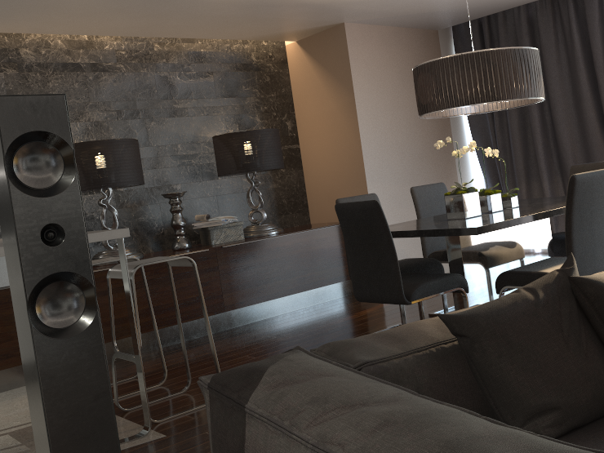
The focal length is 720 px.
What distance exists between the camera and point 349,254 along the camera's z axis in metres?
3.97

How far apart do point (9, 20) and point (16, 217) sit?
480 cm

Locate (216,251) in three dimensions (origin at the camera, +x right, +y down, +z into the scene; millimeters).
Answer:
(-674, 200, 5994)

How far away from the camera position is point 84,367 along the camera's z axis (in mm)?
1110

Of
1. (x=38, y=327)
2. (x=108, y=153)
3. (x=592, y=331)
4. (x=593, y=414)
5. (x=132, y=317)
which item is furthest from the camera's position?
(x=108, y=153)

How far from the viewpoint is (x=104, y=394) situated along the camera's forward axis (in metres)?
1.13

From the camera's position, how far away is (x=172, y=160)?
6574 millimetres

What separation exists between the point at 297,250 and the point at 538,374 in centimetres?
483

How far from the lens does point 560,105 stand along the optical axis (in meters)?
6.59

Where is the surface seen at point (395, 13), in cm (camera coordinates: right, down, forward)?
(83, -191, 631)

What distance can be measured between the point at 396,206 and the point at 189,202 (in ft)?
6.18

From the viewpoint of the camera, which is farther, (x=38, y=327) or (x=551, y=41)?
(x=551, y=41)

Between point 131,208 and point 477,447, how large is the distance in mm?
5637

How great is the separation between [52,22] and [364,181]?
2805mm

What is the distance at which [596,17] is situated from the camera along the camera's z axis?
6157 millimetres

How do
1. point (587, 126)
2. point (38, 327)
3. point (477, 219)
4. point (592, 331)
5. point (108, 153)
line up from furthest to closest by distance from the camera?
point (587, 126) → point (108, 153) → point (477, 219) → point (592, 331) → point (38, 327)

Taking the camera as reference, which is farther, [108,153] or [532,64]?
[108,153]

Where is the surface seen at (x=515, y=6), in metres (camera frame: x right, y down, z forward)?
(2.01, -2.09, 6.51)

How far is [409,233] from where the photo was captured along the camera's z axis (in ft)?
13.0

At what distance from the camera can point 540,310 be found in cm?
174

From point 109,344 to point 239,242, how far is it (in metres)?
1.29

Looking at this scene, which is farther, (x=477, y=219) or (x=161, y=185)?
(x=161, y=185)

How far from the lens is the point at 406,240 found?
6.85 metres
